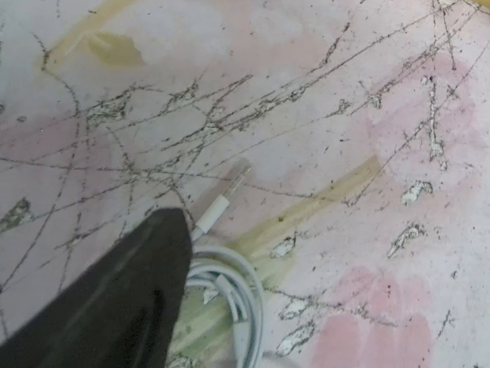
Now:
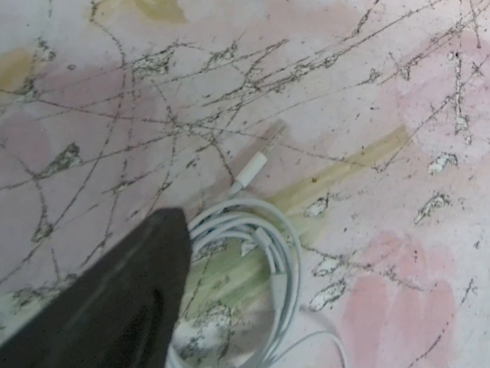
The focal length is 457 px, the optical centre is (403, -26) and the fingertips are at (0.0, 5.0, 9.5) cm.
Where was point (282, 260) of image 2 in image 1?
[245, 307]
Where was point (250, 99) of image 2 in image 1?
[212, 140]
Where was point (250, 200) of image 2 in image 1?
[211, 247]
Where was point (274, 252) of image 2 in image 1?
[237, 299]
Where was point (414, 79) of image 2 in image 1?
[386, 107]
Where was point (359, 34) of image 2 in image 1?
[328, 64]
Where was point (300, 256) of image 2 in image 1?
[265, 301]
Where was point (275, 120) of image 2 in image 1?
[239, 159]
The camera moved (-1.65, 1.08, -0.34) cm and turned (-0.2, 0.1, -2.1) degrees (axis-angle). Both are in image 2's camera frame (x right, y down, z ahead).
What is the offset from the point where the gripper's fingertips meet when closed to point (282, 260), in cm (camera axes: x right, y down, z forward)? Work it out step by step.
Match in image 1: (245, 307)
Lens distortion: small
With the camera's turn undone = (245, 307) rotated by (0.2, -0.1, 2.1) degrees = (232, 299)
Shift in x = 232 - 282 = -50 px
Pixels from centre = 232 - 403 = -171 px
Depth = (focal length * move right - pixels from centre * move ahead) / shift = (457 * (-1.65) - (-171) * (-0.34)) / (-50) = (-754.05 - 58.14) / (-50) = -812.19 / (-50) = 16.2 cm
Right of the camera ~ -4.3 cm
Down from the camera ~ 9.5 cm
From the fingertips = (right, down, depth) - fingertips = (-4.3, 9.5, 16.2) - (0.0, 5.0, 9.5) = (-4.3, 4.5, 6.7) cm
If I closed now, would that point be between the fingertips? no
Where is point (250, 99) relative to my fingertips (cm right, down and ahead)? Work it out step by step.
Match in image 1: (212, 140)
Lens distortion: small
With the camera's turn undone = (212, 140) rotated by (0.2, -0.1, 2.1) degrees = (205, 131)
Shift in x = 205 - 250 = -45 px
Pixels from centre = 205 - 403 = -198 px
Depth = (focal length * move right - pixels from centre * move ahead) / shift = (457 * (-1.65) - (-198) * (-0.34)) / (-45) = (-754.05 - 67.32) / (-45) = -821.37 / (-45) = 18.3 cm
Right of the camera ~ -6.1 cm
Down from the camera ~ 4.7 cm
From the fingertips = (right, down, depth) - fingertips = (-6.1, 4.7, 18.3) - (0.0, 5.0, 9.5) = (-6.1, -0.3, 8.8) cm
If I closed now, would that point be between the fingertips? no
